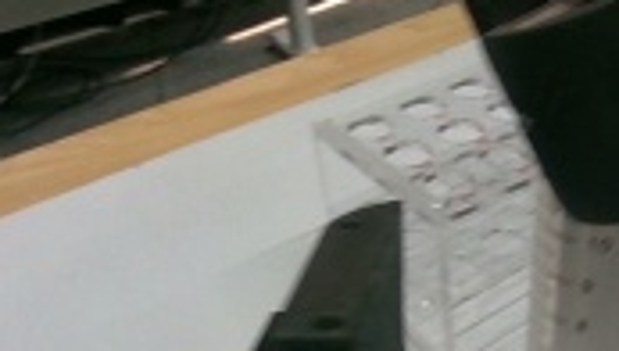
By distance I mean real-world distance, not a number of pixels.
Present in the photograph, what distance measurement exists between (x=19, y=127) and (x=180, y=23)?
1.869ft

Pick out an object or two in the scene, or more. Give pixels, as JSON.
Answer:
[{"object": "clear plastic rack", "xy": [434, 216]}]

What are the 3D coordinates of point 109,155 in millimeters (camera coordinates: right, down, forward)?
(-114, -10, 492)

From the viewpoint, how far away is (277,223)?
37.6cm

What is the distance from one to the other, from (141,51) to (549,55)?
212.4 cm

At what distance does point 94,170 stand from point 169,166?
0.227 ft

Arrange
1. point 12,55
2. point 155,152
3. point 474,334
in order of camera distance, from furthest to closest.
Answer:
point 12,55
point 155,152
point 474,334

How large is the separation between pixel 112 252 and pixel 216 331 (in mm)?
80

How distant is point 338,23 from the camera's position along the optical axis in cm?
216.1

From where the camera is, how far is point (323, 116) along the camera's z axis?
0.46 m

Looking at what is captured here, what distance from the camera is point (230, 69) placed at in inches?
78.74

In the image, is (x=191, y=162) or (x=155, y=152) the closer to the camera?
(x=191, y=162)

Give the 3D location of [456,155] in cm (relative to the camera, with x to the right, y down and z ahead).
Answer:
(5.3, -0.7, 27.5)

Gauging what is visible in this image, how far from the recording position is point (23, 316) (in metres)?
0.35

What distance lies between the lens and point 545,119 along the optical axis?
75mm

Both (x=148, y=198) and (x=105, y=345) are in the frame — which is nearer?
(x=105, y=345)

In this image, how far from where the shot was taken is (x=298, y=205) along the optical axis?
1.266ft

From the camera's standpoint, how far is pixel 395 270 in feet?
0.31
